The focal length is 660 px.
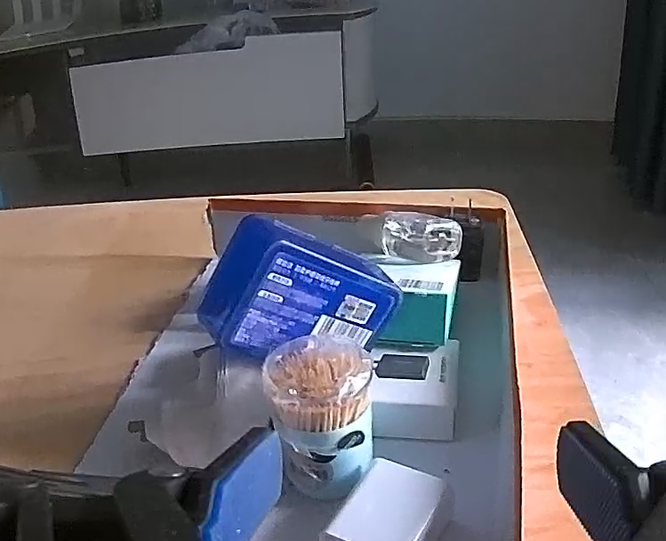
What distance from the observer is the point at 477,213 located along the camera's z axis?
0.454 meters

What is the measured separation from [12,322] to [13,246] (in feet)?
0.465

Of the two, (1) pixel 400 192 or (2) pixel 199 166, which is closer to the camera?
(1) pixel 400 192

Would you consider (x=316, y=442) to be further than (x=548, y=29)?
No

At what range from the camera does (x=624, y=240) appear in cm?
126.2

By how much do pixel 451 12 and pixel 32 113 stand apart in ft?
3.727

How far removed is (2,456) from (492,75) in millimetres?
1597

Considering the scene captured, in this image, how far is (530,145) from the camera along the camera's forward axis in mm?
1681

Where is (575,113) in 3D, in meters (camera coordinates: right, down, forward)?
(0.652, -0.433, 1.695)

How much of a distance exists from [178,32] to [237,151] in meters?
0.475

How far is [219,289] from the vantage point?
30.2cm

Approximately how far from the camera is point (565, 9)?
1.543m

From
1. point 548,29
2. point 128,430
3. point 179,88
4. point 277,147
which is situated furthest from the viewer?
point 277,147

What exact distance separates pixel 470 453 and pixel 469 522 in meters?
0.043

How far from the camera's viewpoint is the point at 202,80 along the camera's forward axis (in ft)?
4.197

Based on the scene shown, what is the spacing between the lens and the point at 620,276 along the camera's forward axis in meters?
1.149

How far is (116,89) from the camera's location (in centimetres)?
128.9

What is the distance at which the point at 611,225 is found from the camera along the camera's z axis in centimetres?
131.6

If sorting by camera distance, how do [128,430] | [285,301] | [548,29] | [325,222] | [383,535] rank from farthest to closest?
[548,29]
[325,222]
[128,430]
[285,301]
[383,535]

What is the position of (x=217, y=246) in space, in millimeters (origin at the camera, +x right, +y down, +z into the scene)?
(-88, -18, 500)

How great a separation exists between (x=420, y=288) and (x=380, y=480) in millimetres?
107

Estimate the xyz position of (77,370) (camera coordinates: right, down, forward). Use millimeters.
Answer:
(-162, 61, 395)

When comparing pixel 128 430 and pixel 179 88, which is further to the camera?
pixel 179 88
